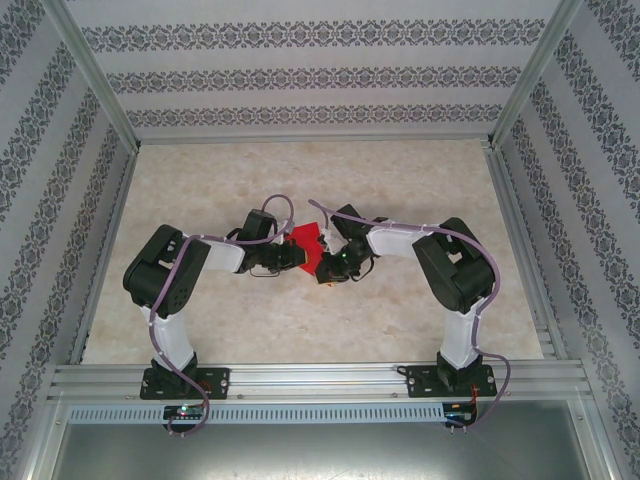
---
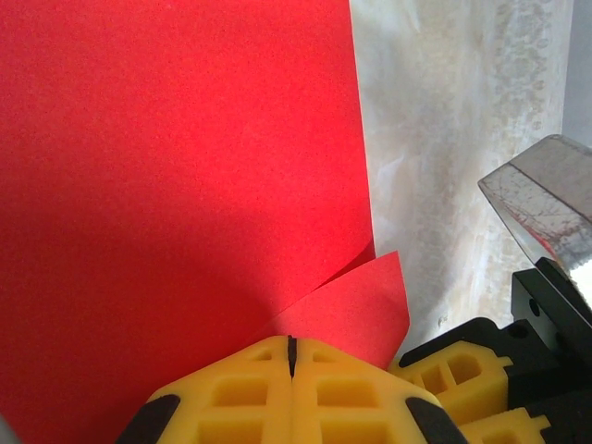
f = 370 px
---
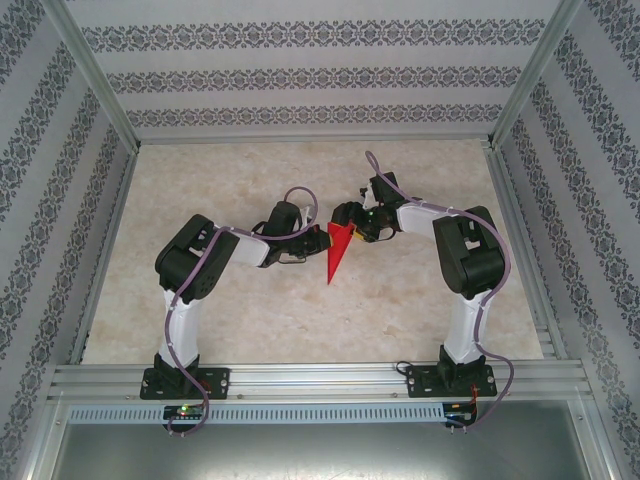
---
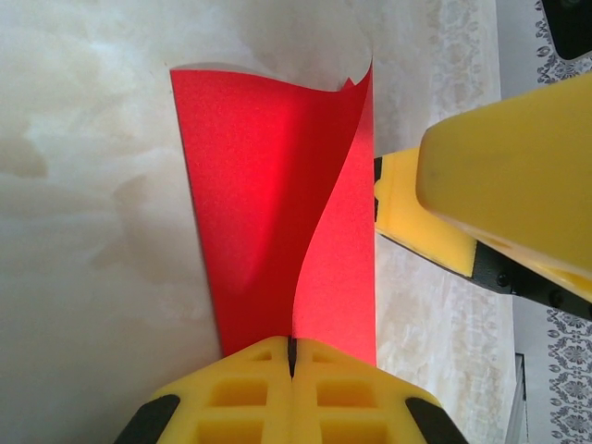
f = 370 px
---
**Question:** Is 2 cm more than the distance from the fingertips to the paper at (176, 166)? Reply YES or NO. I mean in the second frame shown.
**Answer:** NO

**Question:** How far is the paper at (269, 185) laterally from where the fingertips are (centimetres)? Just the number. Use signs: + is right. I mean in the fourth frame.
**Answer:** -0.7

